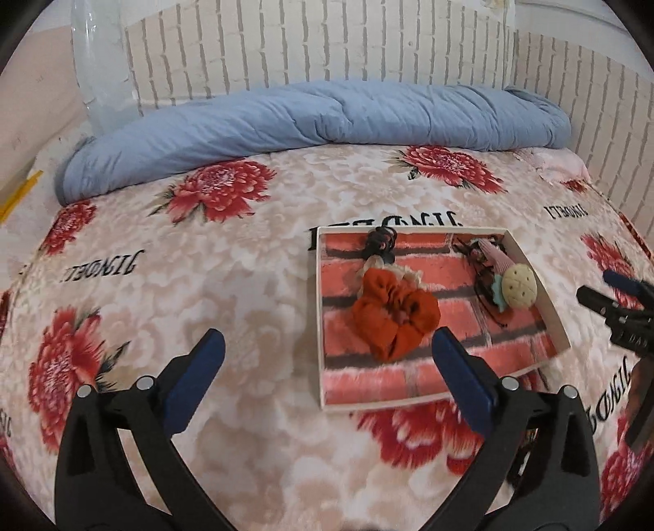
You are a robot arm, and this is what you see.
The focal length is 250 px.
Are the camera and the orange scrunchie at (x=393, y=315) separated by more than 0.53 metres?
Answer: No
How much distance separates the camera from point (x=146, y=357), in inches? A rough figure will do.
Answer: About 9 inches
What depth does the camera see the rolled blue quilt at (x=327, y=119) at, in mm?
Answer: About 582 millimetres
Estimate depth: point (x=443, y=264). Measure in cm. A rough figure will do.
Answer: About 34 centimetres
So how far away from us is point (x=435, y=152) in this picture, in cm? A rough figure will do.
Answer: About 63 centimetres
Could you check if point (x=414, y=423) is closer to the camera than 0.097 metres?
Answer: No
